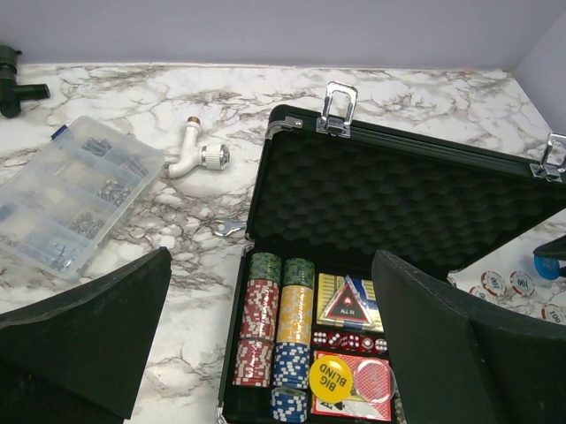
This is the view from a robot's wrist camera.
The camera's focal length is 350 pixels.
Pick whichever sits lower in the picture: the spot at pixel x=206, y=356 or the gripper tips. the spot at pixel x=206, y=356
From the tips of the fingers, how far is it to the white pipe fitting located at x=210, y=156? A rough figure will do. 38 centimeters
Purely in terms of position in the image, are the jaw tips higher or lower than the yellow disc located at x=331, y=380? higher
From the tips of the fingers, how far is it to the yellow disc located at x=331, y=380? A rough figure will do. 29 centimeters
